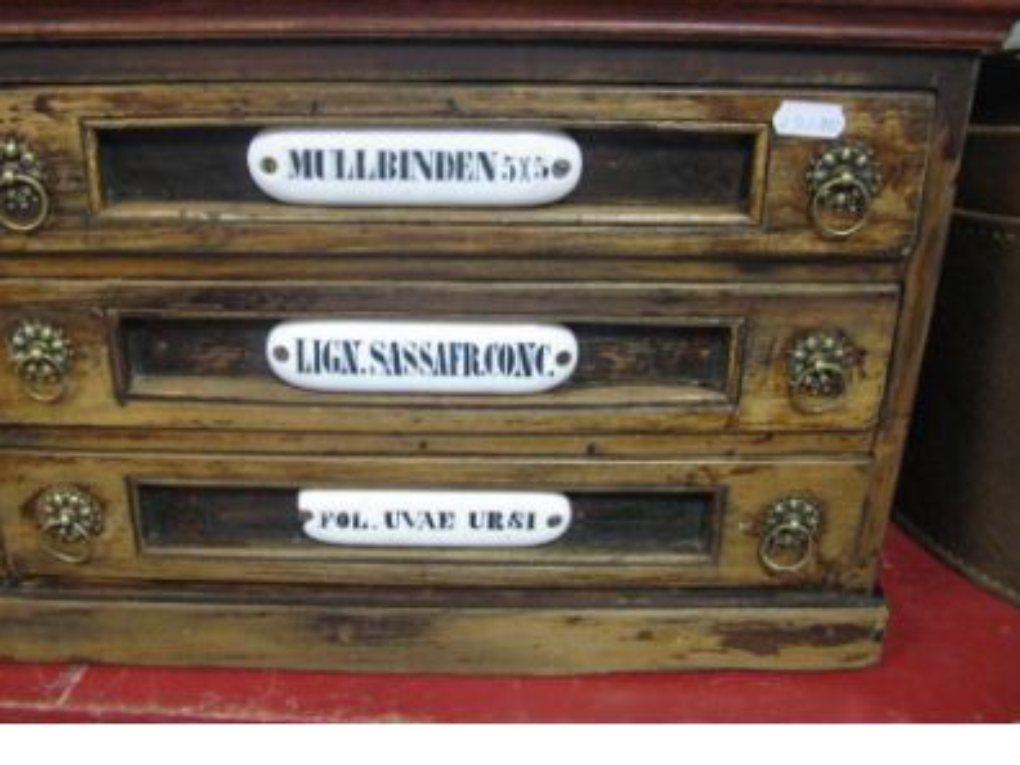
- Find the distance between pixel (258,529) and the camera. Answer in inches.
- Pixel (258,529) sits about 32 in away.
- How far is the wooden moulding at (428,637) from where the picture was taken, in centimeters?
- 82 cm, roughly.
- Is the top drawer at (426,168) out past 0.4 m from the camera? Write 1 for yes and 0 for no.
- 1
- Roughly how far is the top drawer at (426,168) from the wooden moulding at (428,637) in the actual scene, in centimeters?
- That's roughly 23 cm.
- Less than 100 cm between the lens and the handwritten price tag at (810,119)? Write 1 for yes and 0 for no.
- 1
